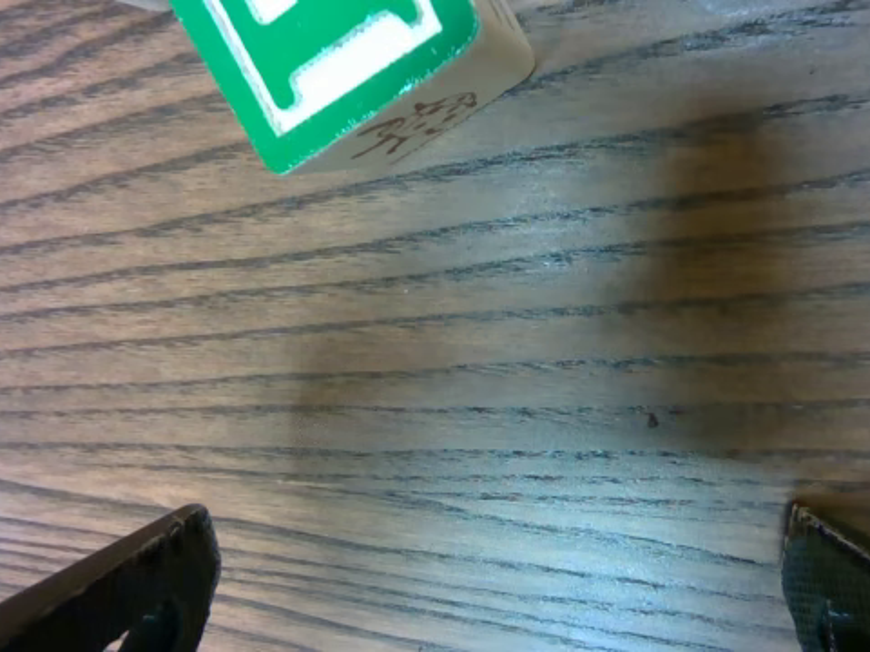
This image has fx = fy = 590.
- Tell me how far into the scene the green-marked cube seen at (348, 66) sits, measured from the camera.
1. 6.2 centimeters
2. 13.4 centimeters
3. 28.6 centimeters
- 1. 6.2 centimeters
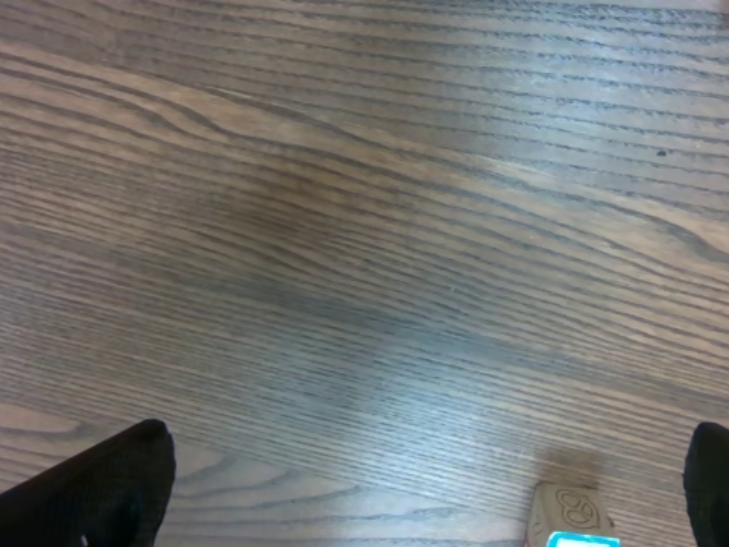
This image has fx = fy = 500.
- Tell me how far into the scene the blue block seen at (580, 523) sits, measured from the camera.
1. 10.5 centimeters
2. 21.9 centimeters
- 2. 21.9 centimeters
